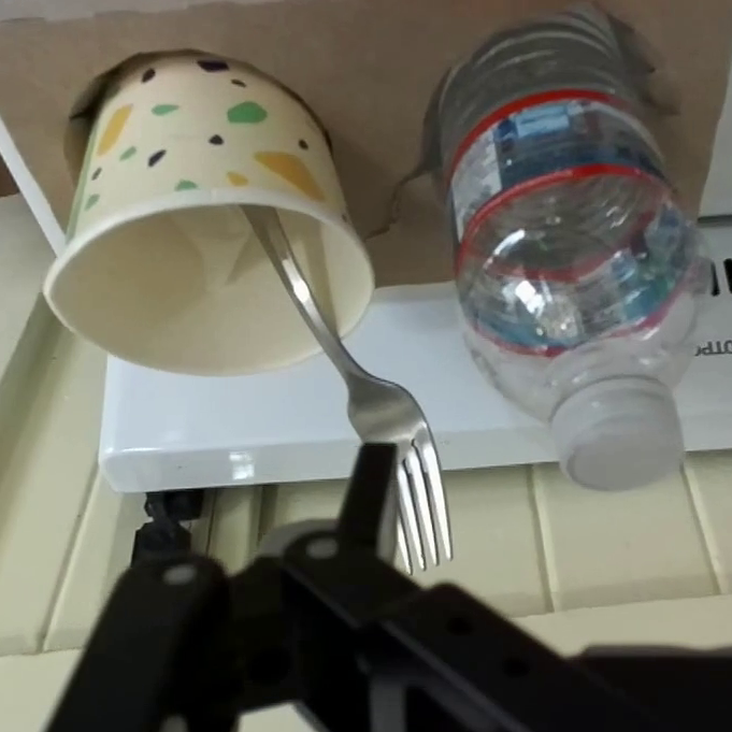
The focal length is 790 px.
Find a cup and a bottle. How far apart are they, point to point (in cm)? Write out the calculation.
Cup: at (205, 146), depth ≈ 20.6 cm
Bottle: at (583, 259), depth ≈ 18.0 cm
Gap across the image ≈ 10.0 cm
Depth gap = 20.6 − 18.0 = 2.6 cm
Straight-line distance = √(gap across the image² + depth gap²) = √(10.0² + 2.6²) = 10.3 cm
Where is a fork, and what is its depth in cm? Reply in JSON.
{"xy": [387, 417], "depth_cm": 25.8}
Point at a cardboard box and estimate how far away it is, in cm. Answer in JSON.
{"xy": [358, 52], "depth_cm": 22.6}
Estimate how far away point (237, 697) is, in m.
0.114
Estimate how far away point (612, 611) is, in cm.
36.4
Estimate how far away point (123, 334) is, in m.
0.245
